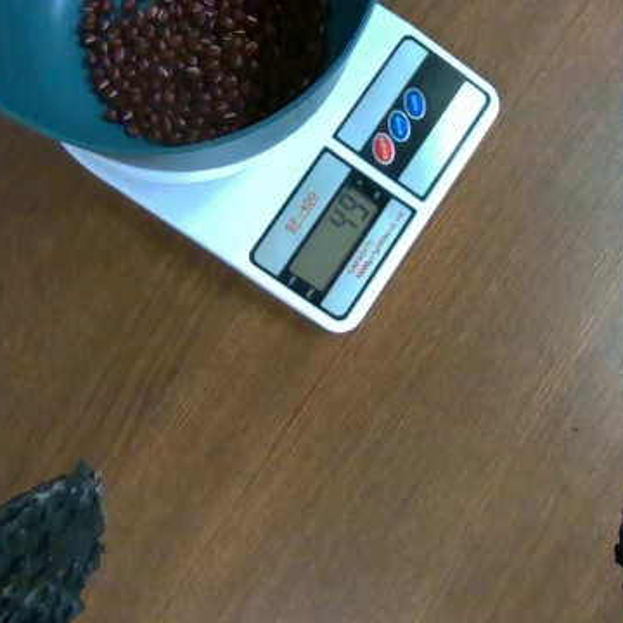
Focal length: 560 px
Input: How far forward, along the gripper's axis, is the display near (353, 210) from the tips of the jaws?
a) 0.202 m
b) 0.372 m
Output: a) 0.202 m
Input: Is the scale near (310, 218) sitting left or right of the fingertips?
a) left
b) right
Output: a) left
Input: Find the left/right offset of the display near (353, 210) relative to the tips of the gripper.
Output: 0.009 m left
